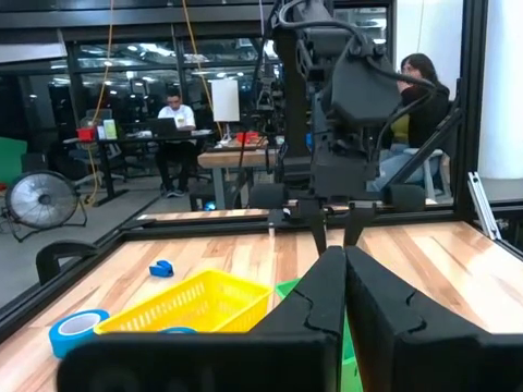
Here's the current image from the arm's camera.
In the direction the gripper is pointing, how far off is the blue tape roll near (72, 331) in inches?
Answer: 8.8
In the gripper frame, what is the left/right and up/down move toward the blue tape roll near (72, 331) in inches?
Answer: left by 11.2 / down by 8.7
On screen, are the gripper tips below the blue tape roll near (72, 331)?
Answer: no
